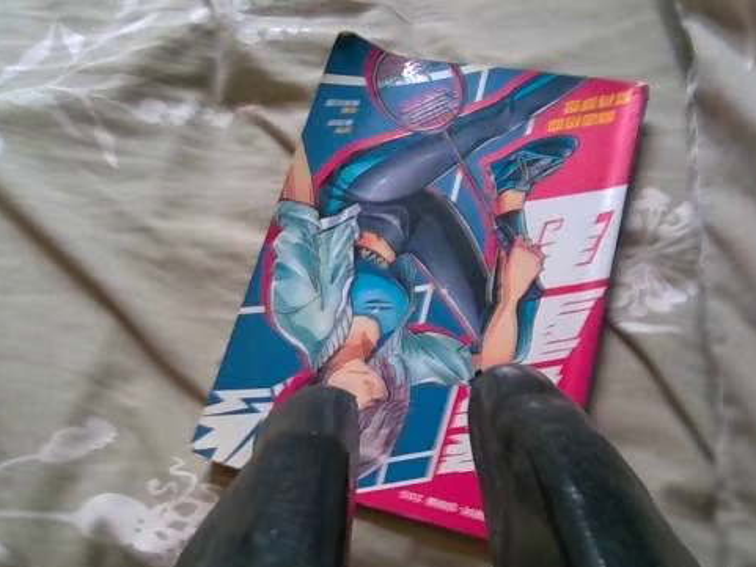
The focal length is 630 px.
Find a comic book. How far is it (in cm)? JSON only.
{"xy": [439, 247], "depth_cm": 27.0}
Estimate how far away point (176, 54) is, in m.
0.327
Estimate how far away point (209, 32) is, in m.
0.328
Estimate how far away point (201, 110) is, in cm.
32.2
